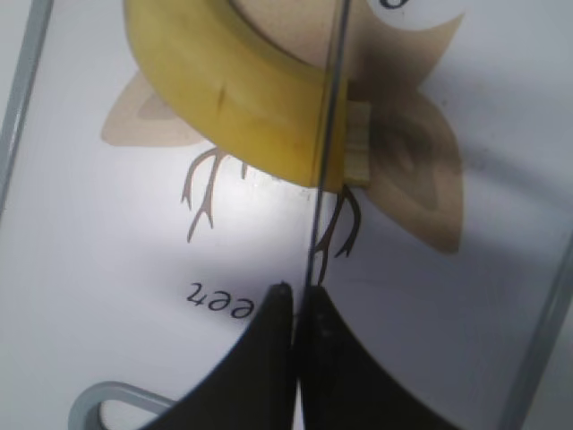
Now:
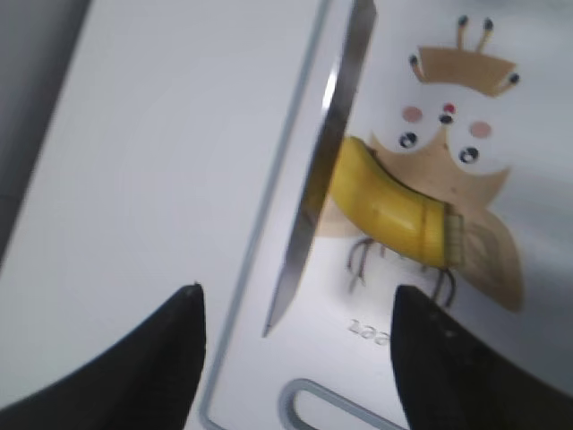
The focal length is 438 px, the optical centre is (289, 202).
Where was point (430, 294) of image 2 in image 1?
[321, 234]
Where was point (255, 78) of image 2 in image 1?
out of view
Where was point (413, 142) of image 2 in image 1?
out of view
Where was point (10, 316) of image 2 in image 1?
out of view
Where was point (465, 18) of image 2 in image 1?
out of view
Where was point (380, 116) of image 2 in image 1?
out of view
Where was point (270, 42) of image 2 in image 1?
out of view
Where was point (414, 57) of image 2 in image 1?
out of view
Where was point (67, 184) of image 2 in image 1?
out of view
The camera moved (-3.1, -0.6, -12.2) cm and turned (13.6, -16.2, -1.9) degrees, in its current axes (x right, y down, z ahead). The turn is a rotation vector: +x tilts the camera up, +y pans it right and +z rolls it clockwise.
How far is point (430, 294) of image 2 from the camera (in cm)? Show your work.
Same point in image 1: (321, 234)
Lens distortion: small
Corrected for the turn = (321, 234) rotated by (-13.6, 16.2, 1.9) degrees = (454, 352)
Shift in y = 352 - 294 = 58 px
Pixels from centre = 352 - 202 = 150 px
Depth = (focal length · move down - pixels from centre · move ahead) / shift = (438 · (-0.6) - 150 · (-12.2)) / 58 = (-262.8 - (-1830)) / 58 = 1567.2 / 58 = 27.0 cm
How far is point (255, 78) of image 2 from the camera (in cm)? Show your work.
Same point in image 1: out of view, so can't triangulate
Depth ≈ 31.3 cm
